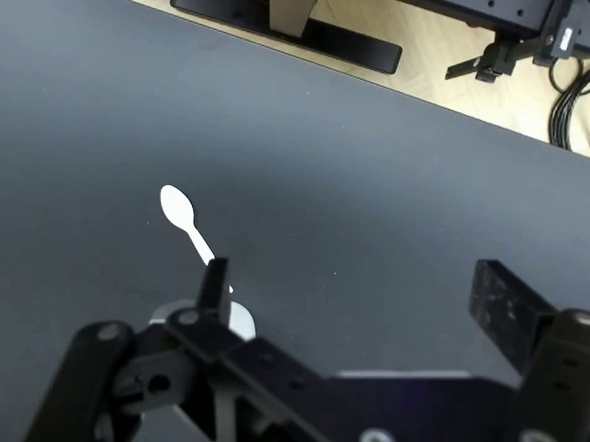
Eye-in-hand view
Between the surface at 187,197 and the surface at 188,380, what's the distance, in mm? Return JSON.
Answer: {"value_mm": 405}
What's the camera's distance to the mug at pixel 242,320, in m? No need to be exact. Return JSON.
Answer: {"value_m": 0.53}
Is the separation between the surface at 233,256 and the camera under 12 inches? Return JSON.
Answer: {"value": false}
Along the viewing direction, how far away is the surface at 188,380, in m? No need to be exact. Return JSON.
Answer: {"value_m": 0.11}
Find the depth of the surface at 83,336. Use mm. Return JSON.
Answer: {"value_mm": 103}
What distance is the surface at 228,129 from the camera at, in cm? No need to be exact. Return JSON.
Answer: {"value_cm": 49}
